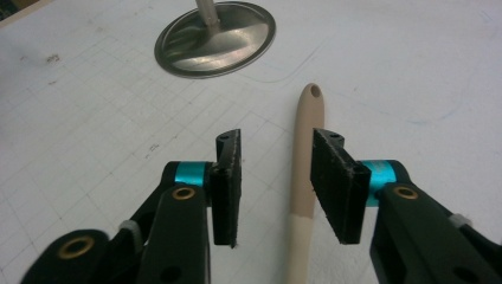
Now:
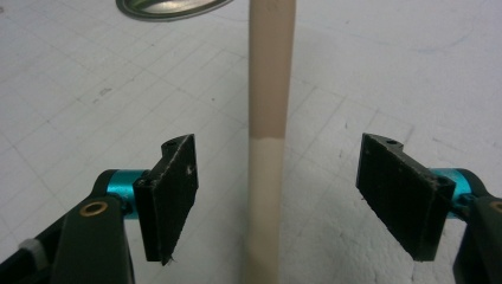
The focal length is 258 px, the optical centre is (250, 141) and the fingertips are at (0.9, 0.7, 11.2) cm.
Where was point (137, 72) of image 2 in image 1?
[179, 130]
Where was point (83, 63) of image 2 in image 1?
[132, 117]
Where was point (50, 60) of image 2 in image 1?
[105, 113]
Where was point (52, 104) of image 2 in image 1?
[112, 157]
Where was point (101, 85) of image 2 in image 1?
[150, 141]
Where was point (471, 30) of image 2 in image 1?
[459, 104]
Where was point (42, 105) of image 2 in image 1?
[104, 157]
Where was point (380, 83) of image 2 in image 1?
[380, 153]
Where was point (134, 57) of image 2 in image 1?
[175, 114]
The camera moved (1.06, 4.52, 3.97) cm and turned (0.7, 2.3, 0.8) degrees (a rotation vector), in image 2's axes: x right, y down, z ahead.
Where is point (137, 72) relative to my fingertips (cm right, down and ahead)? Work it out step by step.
In image 1: (179, 130)
Lens distortion: small
Without the rotation = (179, 130) rotated by (-0.7, -2.3, -0.8) degrees = (168, 134)
Parallax in y = 134 - 72 = 62 px
Pixels from centre = 134 - 141 = -7 px
Depth = (focal length * move down - pixels from centre * move ahead) / parallax = (258 * 4.52 - (-7) * 3.97) / 62 = (1166.16 - (-27.79)) / 62 = 1193.95 / 62 = 19.3 cm
Right of the camera = (x - centre x) * depth / focal length = (137 - 250) * 19.3 / 258 = -8.5 cm
Down from the camera = (y - centre y) * depth / focal length = (72 - 141) * 19.3 / 258 = -5.2 cm
Offset = (right, down, depth) - fingertips = (-8.5, -5.2, 19.3) - (0.9, 0.7, 11.2) = (-9.4, -5.9, 8.1) cm
If I closed now, would that point be between the fingertips? no
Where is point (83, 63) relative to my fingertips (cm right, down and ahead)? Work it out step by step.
In image 1: (132, 117)
Lens distortion: small
Without the rotation = (132, 117) rotated by (-0.7, -2.3, -0.8) degrees = (119, 121)
Parallax in y = 121 - 63 = 58 px
Pixels from centre = 121 - 141 = -20 px
Depth = (focal length * move down - pixels from centre * move ahead) / parallax = (258 * 4.52 - (-20) * 3.97) / 58 = (1166.16 - (-79.4)) / 58 = 1245.56 / 58 = 21.5 cm
Right of the camera: about -14.1 cm
Down from the camera: about -6.6 cm
Offset = (right, down, depth) - fingertips = (-14.1, -6.6, 21.5) - (0.9, 0.7, 11.2) = (-15.0, -7.3, 10.3) cm
If I closed now, would that point be between the fingertips? no
